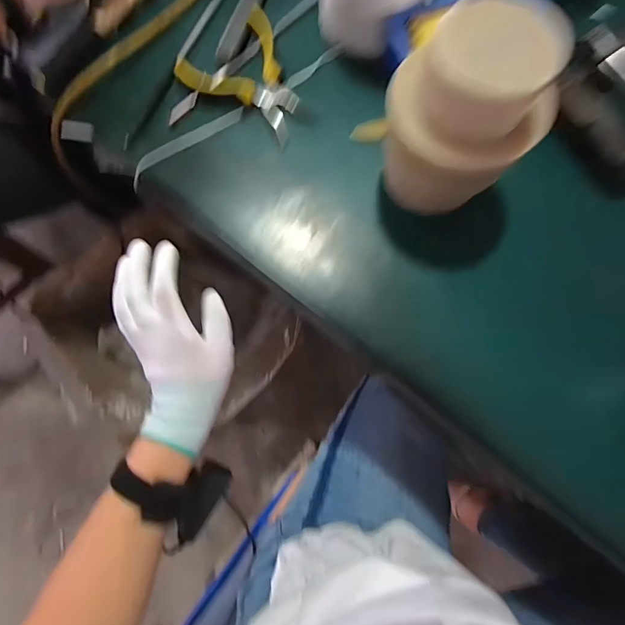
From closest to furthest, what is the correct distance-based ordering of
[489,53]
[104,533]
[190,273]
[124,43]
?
[489,53] → [104,533] → [124,43] → [190,273]

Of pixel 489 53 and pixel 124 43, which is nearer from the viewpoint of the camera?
pixel 489 53

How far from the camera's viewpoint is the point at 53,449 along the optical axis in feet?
3.42

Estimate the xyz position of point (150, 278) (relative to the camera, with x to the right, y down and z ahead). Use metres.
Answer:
(-0.149, -0.032, 0.351)

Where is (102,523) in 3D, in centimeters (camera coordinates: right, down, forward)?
(-17.9, 17.7, 33.7)

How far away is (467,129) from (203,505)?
40.0 centimetres

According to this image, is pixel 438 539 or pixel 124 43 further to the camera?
pixel 438 539

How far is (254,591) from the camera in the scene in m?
0.49

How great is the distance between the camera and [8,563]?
101.4cm

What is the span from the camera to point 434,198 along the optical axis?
1.179 feet

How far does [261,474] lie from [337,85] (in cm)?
92.3

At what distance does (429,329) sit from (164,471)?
0.877ft

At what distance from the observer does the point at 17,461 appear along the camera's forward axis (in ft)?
3.43

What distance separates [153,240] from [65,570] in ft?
1.86

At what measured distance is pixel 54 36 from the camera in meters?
0.40

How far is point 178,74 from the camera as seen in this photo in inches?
15.23

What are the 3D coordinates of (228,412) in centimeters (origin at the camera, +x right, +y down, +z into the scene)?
(-13.7, 15.9, 63.8)

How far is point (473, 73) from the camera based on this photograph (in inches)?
9.22

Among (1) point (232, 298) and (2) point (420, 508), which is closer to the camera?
(2) point (420, 508)

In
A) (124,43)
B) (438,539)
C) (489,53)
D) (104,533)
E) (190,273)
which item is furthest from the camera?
(190,273)

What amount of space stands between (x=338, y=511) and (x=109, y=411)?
1.253 ft

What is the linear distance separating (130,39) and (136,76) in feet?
0.13

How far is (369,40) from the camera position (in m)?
0.40
